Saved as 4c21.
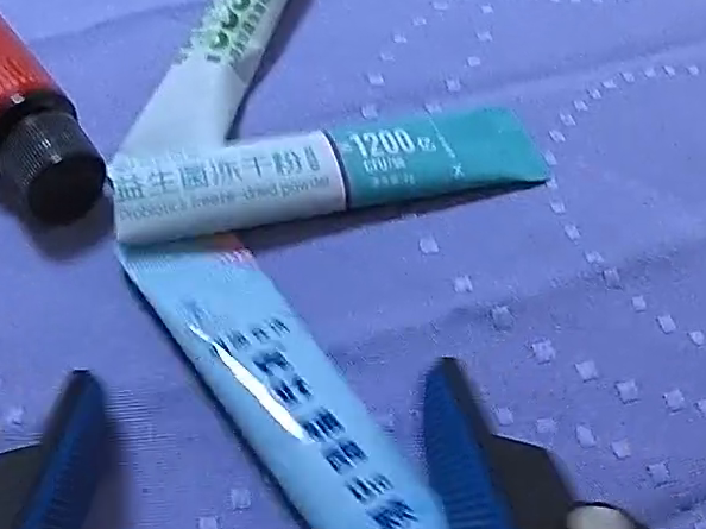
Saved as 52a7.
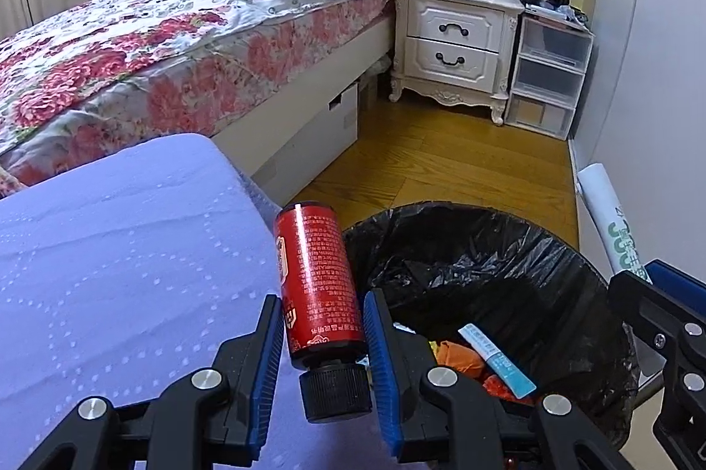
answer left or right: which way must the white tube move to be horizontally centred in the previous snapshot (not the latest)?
right
